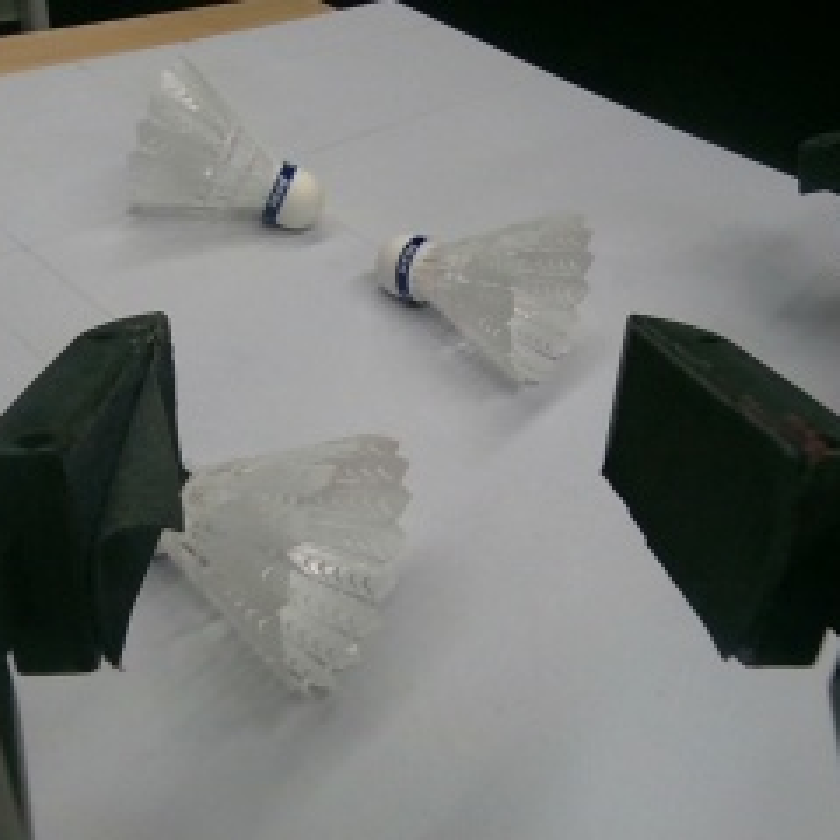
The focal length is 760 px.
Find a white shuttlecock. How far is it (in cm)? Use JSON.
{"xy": [498, 278], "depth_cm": 25.7}
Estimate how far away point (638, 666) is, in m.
0.205
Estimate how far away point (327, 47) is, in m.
0.519
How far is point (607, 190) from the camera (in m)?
0.417
